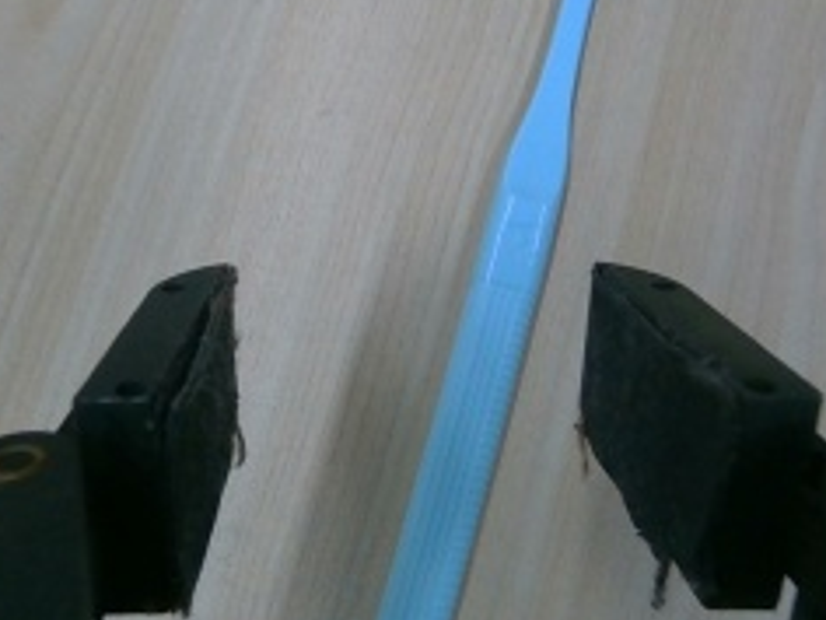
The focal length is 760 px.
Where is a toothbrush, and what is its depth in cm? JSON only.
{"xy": [470, 425], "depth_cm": 14.4}
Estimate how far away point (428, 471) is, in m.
0.14
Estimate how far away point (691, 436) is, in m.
0.08
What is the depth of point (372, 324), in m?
0.15
